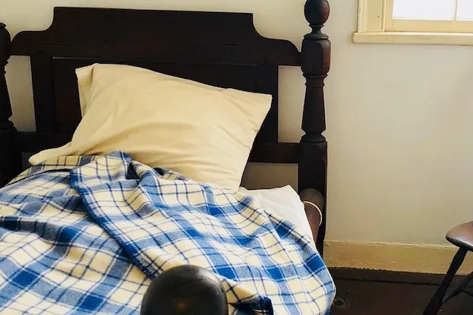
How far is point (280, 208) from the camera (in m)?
1.903
